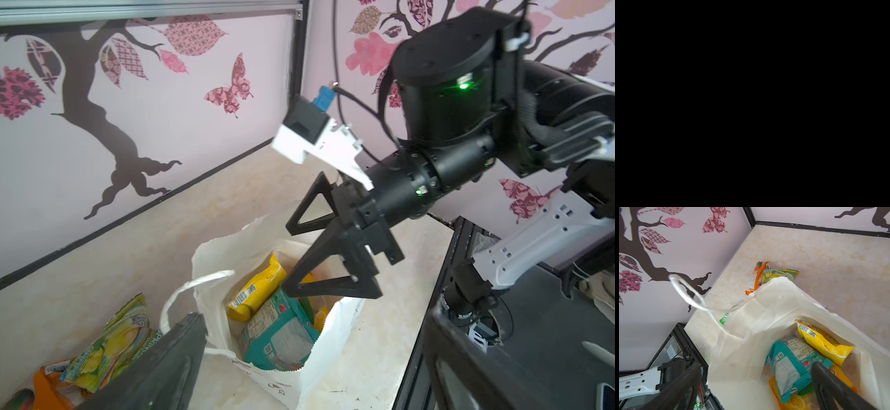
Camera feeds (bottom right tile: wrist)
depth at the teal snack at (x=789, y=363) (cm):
28.4
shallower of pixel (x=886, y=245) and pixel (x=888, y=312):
pixel (x=888, y=312)
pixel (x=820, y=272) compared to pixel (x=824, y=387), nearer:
pixel (x=824, y=387)
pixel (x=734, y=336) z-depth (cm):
20.2
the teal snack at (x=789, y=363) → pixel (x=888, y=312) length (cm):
29.8
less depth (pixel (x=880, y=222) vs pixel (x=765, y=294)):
pixel (x=765, y=294)
